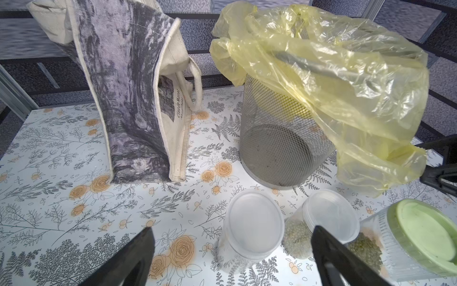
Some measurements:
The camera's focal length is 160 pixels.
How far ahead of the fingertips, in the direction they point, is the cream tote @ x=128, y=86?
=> Around 21.4 centimetres
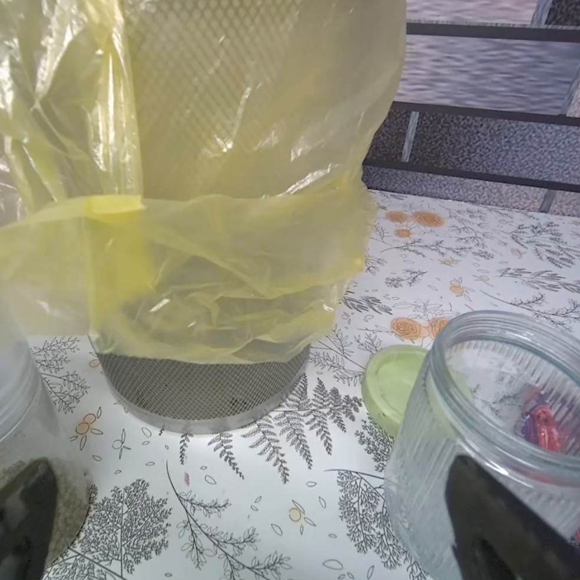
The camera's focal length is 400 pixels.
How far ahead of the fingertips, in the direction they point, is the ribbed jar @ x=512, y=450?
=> Around 4.5 centimetres
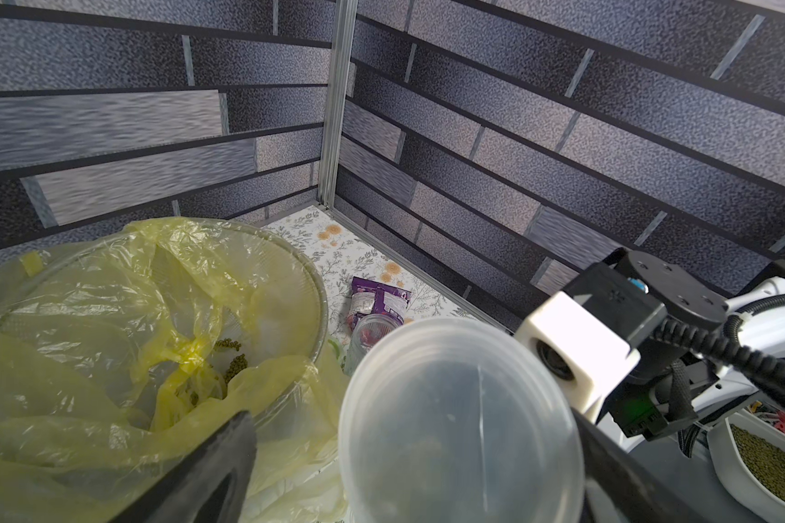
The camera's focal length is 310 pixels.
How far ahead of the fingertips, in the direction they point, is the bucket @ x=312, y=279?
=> Around 21.2 centimetres
